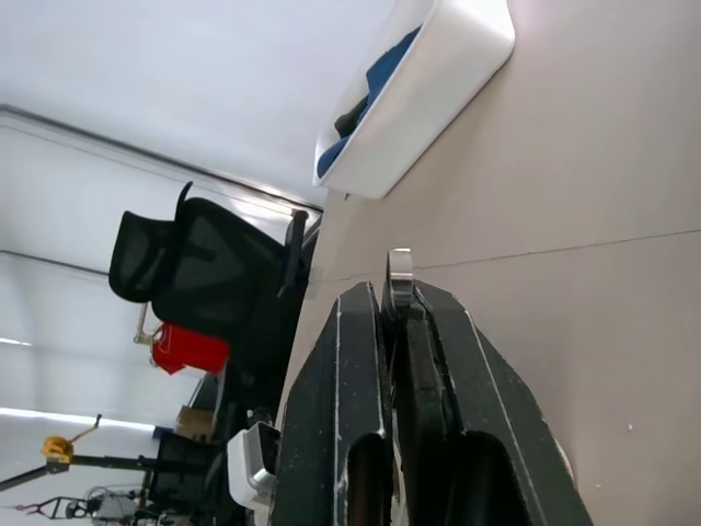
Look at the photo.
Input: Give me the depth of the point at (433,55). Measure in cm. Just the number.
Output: 36.1
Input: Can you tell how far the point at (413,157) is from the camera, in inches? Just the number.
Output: 18.1
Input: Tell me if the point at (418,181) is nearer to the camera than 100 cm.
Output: Yep
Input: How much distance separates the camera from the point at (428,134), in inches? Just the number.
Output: 17.0
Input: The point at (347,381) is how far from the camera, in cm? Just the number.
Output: 6.3
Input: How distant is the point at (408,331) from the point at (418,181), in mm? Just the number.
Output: 388
